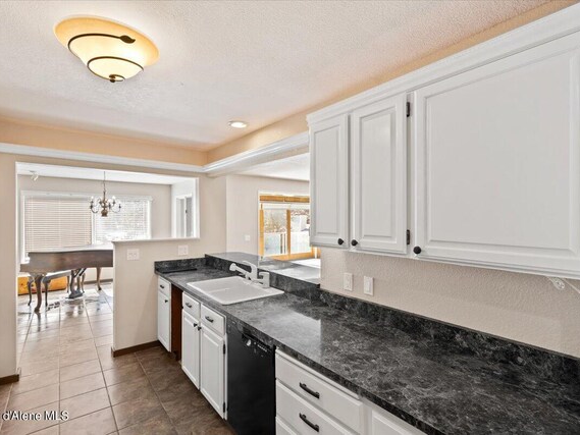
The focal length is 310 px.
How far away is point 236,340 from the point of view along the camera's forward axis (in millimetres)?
2001

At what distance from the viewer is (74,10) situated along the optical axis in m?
1.30

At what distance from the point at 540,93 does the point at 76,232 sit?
25.3ft

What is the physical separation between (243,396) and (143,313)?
2.08 m

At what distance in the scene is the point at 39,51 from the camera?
162cm

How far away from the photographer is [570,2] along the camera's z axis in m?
1.22

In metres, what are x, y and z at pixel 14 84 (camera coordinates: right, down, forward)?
(-1.76, -0.86, 2.01)

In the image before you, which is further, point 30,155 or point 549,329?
point 30,155

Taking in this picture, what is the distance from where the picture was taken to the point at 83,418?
92.9 inches

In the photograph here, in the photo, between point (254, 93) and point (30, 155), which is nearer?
point (254, 93)

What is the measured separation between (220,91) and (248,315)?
1.52 metres

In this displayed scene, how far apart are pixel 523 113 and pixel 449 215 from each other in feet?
1.42

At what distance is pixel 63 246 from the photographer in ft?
21.3

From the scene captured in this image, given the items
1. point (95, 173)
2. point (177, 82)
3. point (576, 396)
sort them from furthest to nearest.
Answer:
point (95, 173) > point (177, 82) > point (576, 396)

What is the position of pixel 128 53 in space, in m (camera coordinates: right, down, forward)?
(-0.79, -0.81, 1.54)

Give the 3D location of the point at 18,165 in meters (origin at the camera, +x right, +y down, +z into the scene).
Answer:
(-2.54, -0.49, 2.93)

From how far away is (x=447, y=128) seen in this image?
1.28 m

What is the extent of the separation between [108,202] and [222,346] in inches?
212

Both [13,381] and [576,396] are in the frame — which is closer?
[576,396]

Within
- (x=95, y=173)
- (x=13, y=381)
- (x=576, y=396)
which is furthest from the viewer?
(x=95, y=173)

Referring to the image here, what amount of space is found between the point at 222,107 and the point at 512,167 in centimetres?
201

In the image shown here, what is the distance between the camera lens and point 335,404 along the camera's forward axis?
4.24ft

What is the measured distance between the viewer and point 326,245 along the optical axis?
6.07 feet
